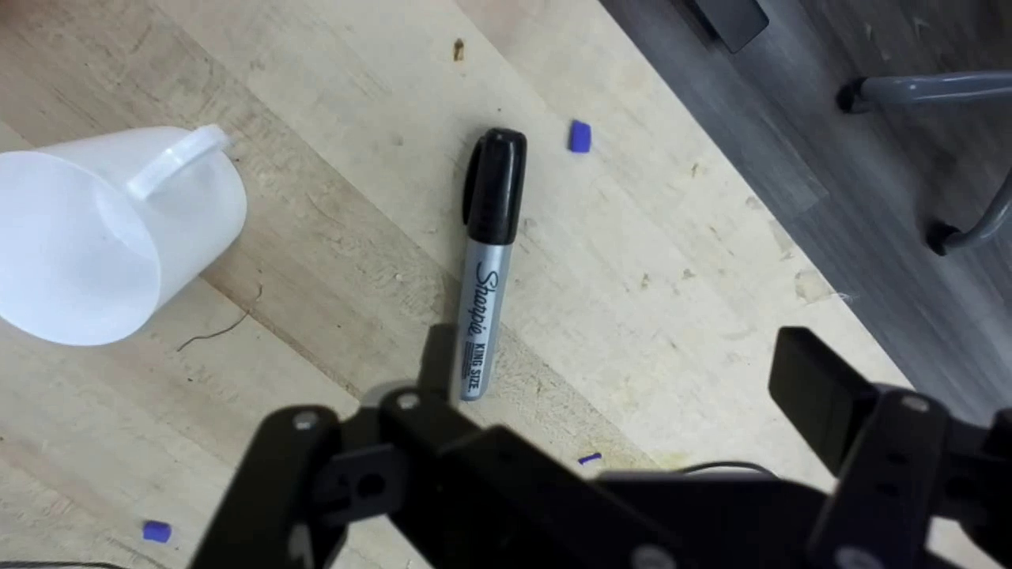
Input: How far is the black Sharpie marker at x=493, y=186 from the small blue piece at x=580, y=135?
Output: I'd say 47 mm.
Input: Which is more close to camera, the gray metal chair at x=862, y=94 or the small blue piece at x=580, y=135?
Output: It's the small blue piece.
